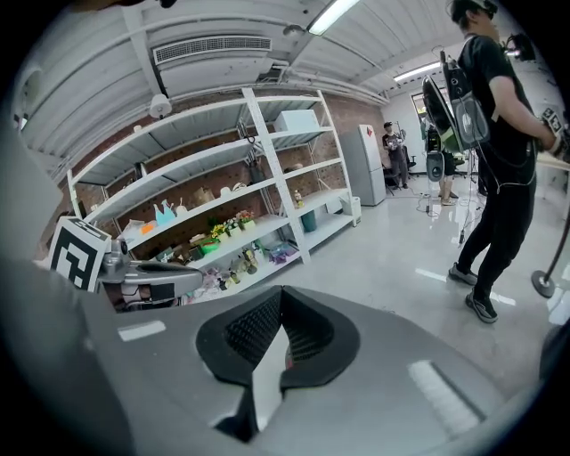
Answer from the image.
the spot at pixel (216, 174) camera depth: 1.40 m.
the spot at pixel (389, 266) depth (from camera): 0.93 m.
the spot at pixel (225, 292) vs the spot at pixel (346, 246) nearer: The spot at pixel (225, 292).
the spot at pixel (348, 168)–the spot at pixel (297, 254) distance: 1.84 m.
